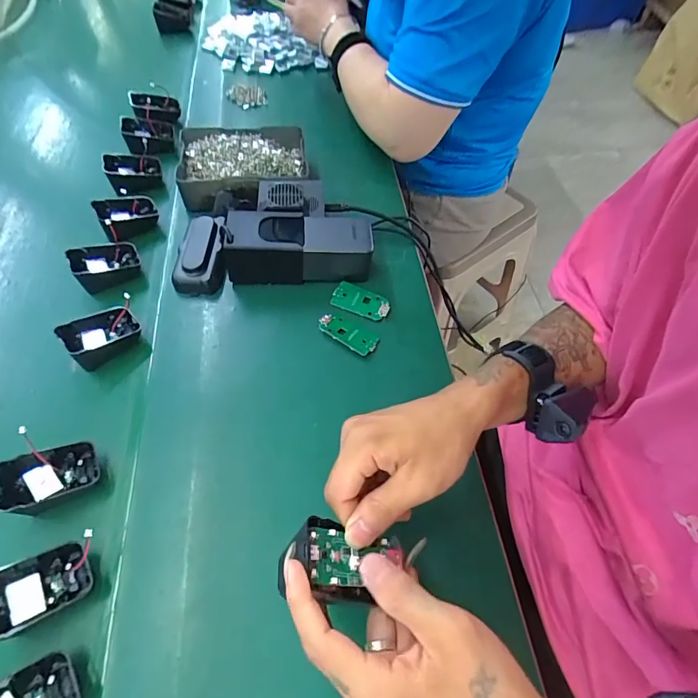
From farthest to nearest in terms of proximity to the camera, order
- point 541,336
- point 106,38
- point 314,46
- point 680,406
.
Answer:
point 106,38 → point 314,46 → point 541,336 → point 680,406

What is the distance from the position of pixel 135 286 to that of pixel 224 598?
13.71 inches

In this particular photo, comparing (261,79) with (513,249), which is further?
(513,249)

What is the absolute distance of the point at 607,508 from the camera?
0.387m

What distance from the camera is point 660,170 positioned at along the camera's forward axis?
0.948 feet

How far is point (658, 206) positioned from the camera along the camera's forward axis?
292 mm

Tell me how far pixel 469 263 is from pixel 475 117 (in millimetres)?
299

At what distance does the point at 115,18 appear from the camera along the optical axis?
1.357 meters

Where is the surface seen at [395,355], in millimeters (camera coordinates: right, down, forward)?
(47, 7, 438)

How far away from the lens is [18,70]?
3.301 feet

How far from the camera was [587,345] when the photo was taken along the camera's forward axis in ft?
1.246

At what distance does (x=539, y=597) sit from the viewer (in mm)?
410

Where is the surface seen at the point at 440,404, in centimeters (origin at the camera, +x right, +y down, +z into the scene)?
(6.3, 3.8, 29.9)

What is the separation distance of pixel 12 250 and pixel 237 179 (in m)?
0.290

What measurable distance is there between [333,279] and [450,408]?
0.246 meters

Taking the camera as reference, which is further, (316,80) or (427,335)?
(316,80)

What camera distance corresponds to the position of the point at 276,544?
33.7cm

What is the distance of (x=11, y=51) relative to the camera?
0.973 metres

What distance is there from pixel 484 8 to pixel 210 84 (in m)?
0.517

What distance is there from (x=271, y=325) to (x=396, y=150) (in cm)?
30.7

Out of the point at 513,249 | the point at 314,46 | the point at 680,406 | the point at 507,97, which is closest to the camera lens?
the point at 680,406

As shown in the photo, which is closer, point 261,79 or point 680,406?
point 680,406

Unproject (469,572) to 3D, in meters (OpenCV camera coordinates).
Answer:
(0.136, 0.252, 0.486)
